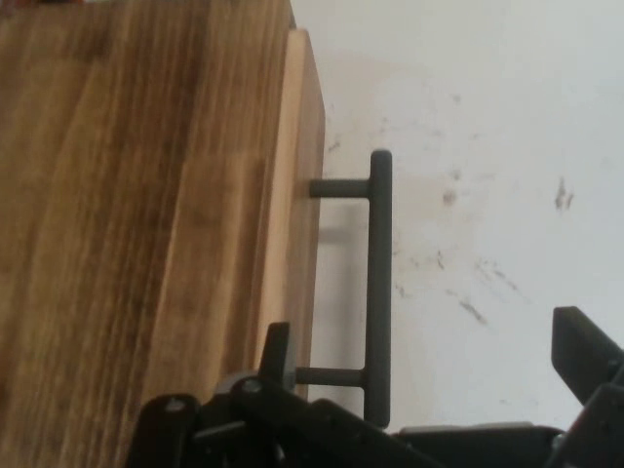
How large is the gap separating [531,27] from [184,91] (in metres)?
0.32

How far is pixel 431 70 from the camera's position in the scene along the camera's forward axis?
501mm

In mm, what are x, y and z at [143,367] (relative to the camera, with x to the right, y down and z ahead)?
(-82, 65, 288)

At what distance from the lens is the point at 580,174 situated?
1.458ft

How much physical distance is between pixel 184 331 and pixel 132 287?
0.128ft

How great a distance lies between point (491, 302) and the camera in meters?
0.41

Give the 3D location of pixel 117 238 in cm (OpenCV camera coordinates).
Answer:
(-10.5, 0.3, 31.9)

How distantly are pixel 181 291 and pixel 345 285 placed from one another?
0.16 meters

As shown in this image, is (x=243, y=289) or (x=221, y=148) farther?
(x=221, y=148)

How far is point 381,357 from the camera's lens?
1.119 feet

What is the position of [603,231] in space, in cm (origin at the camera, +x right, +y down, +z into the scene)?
(20.6, -0.1, 42.4)

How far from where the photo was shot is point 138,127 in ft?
1.14

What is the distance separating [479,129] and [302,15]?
197 millimetres

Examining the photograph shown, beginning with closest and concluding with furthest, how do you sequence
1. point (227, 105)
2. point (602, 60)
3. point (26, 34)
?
point (227, 105), point (26, 34), point (602, 60)

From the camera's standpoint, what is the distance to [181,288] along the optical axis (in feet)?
0.99

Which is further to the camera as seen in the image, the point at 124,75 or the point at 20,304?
the point at 124,75

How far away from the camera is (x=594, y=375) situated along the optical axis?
0.15 m

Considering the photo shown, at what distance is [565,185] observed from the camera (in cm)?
44.2

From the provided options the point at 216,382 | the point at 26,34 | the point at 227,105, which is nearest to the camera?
the point at 216,382

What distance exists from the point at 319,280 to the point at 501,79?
0.23 meters

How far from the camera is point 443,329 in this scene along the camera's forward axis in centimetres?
41.2

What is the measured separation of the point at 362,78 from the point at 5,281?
0.32 metres

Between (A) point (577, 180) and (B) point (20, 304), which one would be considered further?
(A) point (577, 180)
